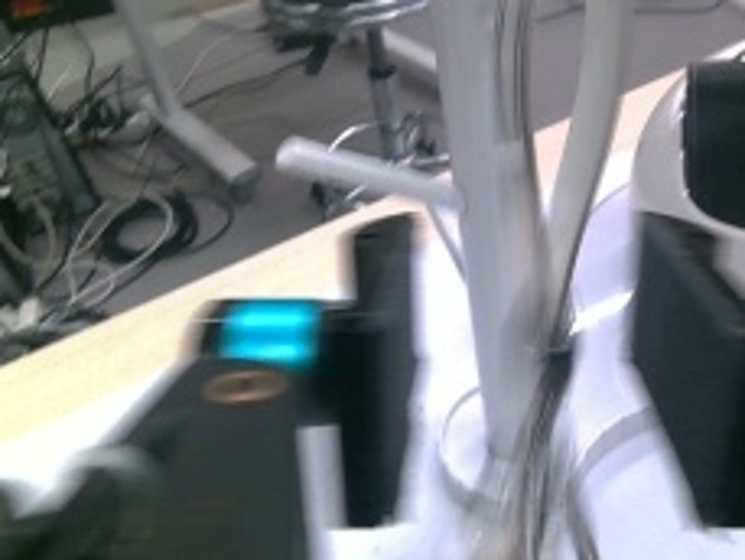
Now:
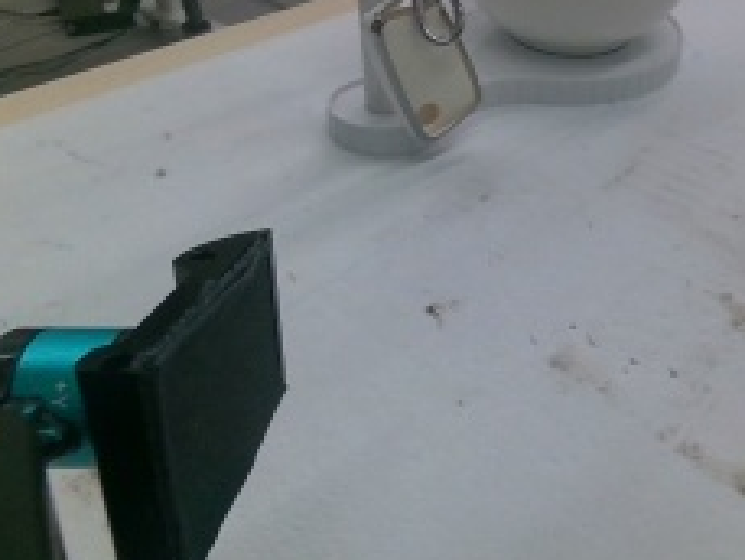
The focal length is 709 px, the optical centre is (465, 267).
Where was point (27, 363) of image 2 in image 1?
on the gripper
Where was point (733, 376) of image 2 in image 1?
out of view
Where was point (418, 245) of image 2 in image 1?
out of view
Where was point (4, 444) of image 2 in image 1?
on the gripper
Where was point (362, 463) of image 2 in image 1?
out of view
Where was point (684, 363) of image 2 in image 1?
out of view
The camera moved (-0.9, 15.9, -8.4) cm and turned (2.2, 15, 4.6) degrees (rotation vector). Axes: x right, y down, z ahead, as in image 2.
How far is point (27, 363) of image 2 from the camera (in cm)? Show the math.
Match in image 1: it moves with the camera, so can't triangulate
Depth by eye ~ 7.7 cm
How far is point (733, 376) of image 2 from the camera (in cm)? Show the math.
Match in image 1: out of view, so can't triangulate
Depth by eye ~ 24.4 cm
